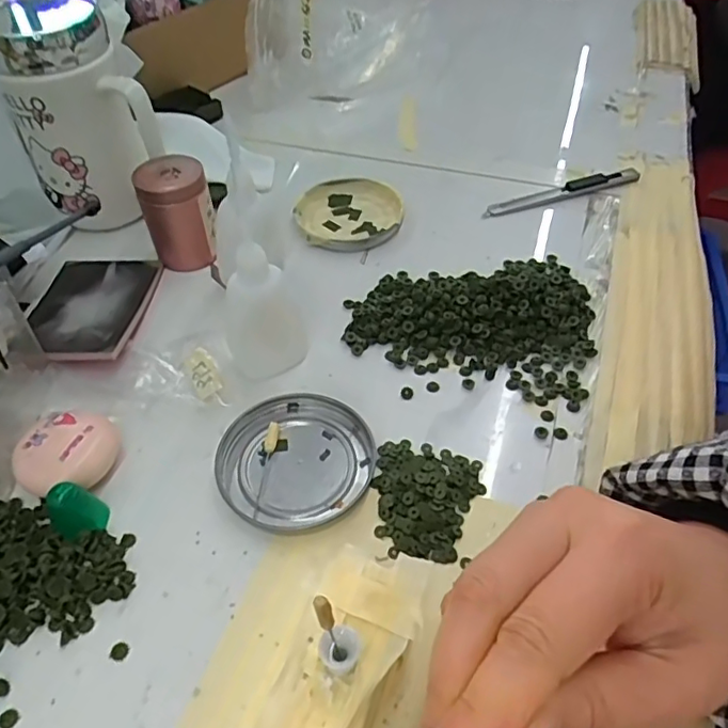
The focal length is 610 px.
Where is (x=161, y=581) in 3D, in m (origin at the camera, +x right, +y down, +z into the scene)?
(-0.092, 0.099, 0.279)

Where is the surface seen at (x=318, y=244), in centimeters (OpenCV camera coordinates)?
(-3.2, -8.5, 43.7)

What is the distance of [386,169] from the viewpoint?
0.49m

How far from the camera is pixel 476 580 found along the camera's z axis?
0.575 feet

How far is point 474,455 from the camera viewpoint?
1.052 feet

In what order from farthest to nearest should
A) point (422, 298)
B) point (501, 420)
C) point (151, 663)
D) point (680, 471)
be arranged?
point (422, 298), point (501, 420), point (151, 663), point (680, 471)

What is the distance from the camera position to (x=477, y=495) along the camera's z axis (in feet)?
1.00

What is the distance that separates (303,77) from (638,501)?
502 mm

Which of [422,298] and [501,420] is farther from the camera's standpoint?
[422,298]

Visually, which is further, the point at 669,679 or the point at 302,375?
the point at 302,375

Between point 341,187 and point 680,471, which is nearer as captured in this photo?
point 680,471

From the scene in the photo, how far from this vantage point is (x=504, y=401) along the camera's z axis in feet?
1.13

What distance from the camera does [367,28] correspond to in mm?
611

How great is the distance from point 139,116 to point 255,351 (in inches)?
7.29

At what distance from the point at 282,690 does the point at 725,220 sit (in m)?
1.73

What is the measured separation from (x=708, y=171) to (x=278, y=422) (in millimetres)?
1096

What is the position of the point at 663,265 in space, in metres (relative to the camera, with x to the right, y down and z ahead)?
(0.202, -0.066, 0.412)

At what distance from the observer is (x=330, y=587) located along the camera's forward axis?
0.24 meters

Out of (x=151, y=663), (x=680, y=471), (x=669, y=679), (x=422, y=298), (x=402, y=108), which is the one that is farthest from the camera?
(x=402, y=108)

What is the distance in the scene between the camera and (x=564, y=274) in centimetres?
40.1

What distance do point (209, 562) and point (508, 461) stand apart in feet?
0.51

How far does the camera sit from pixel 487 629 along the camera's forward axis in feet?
0.55

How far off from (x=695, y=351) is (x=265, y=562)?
268 millimetres
